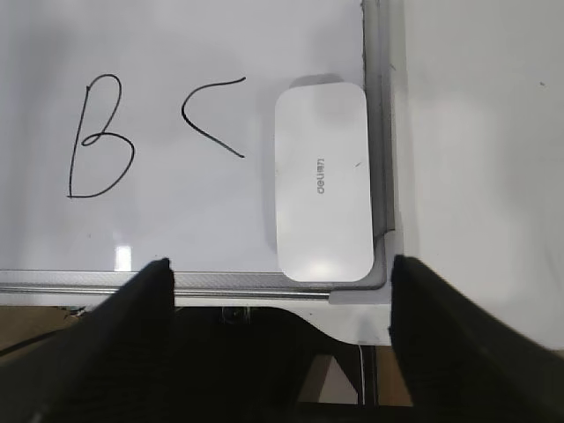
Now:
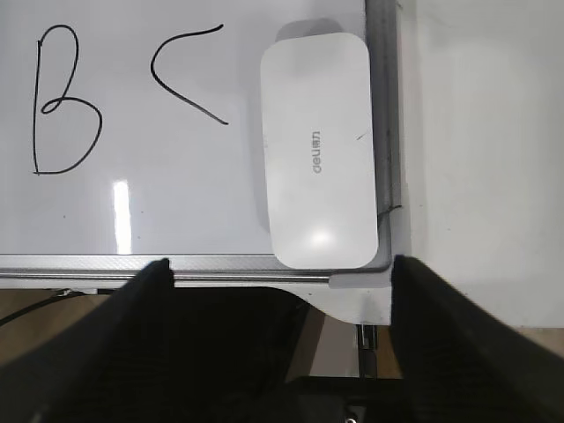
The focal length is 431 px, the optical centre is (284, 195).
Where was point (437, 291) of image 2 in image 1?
on the gripper
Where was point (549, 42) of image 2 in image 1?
[516, 97]
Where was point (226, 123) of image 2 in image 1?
[243, 156]
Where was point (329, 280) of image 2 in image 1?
[329, 297]
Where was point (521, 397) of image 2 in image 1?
on the gripper
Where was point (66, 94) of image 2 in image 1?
[105, 130]
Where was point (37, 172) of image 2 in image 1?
[70, 196]
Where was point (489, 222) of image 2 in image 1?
[473, 248]
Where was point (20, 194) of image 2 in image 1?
[52, 215]
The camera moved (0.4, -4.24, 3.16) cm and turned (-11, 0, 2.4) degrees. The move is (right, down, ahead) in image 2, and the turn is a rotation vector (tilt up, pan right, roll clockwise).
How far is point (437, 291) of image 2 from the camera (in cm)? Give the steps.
In image 1: it moves with the camera, so can't triangulate
Estimated depth ≈ 9.6 cm
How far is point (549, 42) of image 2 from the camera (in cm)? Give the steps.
In image 1: (516, 97)
Lens distortion: small
Corrected for the turn = (516, 97) rotated by (11, 0, -2.4) degrees = (525, -6)
Parallax in y = -6 - 42 = -48 px
Pixels from centre = -6 - 195 = -201 px
Depth = (focal length × move down - pixels from centre × move ahead) / parallax = (431 × (-4.24) - (-201) × 3.16) / (-48) = (-1827.44 - (-635.16)) / (-48) = -1192.28 / (-48) = 24.8 cm
